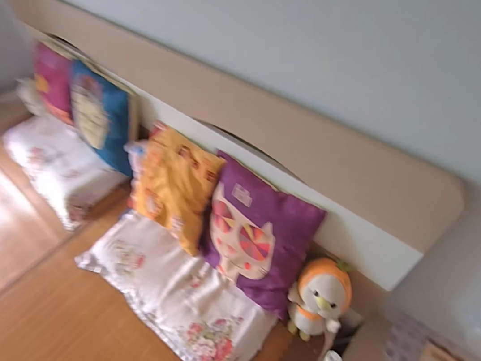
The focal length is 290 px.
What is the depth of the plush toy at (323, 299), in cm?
78.1
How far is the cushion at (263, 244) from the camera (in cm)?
82.6
